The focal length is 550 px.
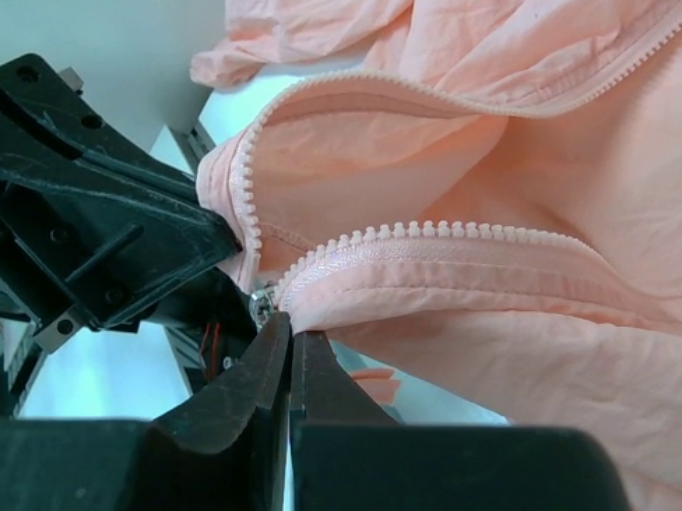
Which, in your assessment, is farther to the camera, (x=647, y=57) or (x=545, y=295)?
(x=647, y=57)

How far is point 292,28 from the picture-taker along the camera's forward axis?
1.459ft

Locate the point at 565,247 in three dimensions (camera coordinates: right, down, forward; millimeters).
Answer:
(68, -2, 168)

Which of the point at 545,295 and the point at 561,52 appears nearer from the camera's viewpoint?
the point at 545,295

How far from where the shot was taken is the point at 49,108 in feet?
0.636

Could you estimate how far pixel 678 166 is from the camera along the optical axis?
24.5cm

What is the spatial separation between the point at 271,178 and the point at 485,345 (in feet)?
0.268

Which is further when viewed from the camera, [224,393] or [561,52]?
[561,52]

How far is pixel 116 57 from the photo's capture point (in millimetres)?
603

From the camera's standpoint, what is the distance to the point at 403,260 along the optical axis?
14.4 cm

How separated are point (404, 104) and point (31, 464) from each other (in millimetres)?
172

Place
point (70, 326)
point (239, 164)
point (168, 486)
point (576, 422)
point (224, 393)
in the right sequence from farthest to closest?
point (70, 326)
point (576, 422)
point (239, 164)
point (224, 393)
point (168, 486)

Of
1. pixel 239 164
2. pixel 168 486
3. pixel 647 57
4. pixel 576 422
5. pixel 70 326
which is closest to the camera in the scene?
pixel 168 486

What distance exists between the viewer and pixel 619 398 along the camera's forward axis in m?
0.177

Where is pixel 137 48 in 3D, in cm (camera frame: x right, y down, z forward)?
(-23.0, -23.5, 60.7)

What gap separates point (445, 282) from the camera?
14.7 cm

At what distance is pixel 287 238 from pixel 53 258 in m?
0.088

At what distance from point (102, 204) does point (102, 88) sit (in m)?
0.509

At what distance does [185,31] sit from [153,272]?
516mm

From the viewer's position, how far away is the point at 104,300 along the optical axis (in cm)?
19.5

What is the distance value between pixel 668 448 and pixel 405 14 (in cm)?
32.8

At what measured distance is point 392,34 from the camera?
0.406 m

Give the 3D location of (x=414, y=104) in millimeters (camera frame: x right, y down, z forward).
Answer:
(25, -52, 188)
